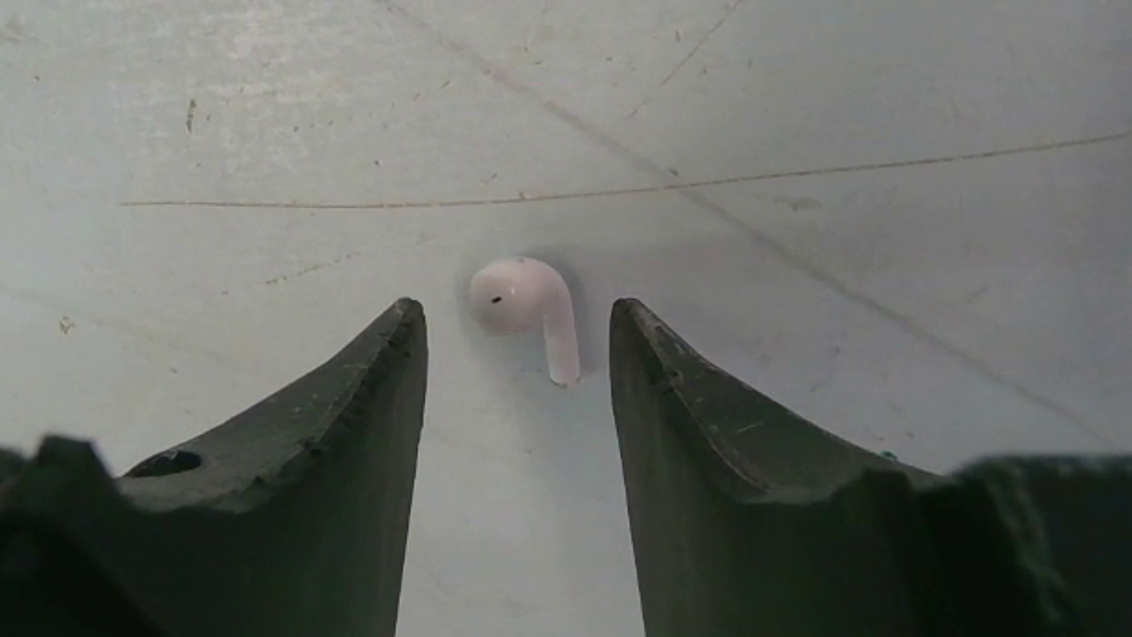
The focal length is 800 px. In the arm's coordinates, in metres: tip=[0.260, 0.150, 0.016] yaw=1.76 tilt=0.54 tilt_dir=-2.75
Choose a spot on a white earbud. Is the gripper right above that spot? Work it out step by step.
White earbud: at (518, 297)
Where the gripper would land: (517, 292)
Error right in the image ≈ 0.000 m
Error up in the image ≈ -0.001 m
Image right, in the arm's axes = (cos(yaw), sin(yaw)) = (cos(1.76), sin(1.76)) = (-0.188, 0.982)
Image up, in the arm's axes = (-sin(yaw), cos(yaw)) = (-0.982, -0.188)
Move = error right · image right + error up · image up = 0.000 · (-0.188, 0.982) + (-0.001) · (-0.982, -0.188) = (0.001, 0.000) m
Target = tip + move = (0.260, 0.150) + (0.001, 0.000) = (0.261, 0.150) m
Distance to move = √(0.001² + 0.000²) = 0.001 m
Lined up (within 0.02 m)? 0.001 < 0.02, so yes
